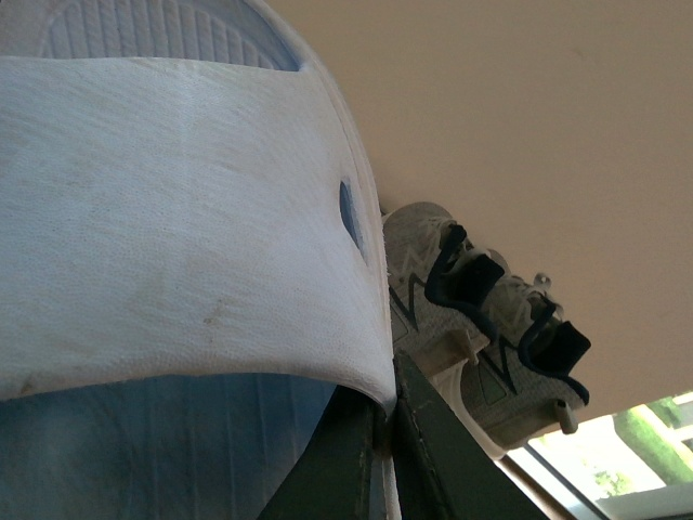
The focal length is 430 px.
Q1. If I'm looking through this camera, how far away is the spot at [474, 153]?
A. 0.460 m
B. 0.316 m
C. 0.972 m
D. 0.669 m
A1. A.

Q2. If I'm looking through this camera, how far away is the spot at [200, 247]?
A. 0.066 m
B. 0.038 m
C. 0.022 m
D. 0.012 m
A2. A.

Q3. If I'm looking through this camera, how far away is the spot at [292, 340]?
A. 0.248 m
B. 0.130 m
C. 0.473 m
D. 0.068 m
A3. D.

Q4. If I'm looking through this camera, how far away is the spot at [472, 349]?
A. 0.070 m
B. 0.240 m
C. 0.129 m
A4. B.

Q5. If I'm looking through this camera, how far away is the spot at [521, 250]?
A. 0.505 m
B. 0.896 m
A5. A.

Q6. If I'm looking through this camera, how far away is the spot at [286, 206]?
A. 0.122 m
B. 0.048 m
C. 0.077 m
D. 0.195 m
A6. C.

